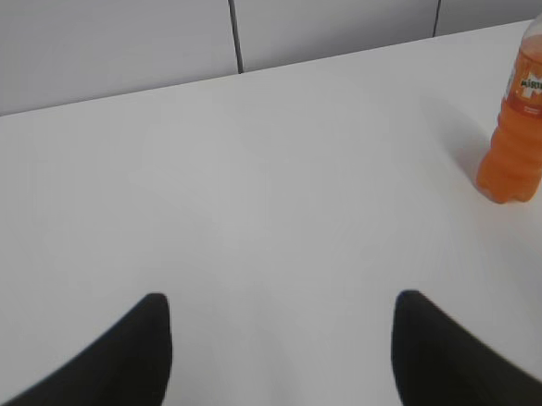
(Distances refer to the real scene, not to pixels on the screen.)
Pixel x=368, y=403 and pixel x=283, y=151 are 32.1cm apart.
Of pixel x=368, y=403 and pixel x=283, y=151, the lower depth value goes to pixel x=368, y=403.
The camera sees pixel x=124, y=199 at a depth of 53.5cm.
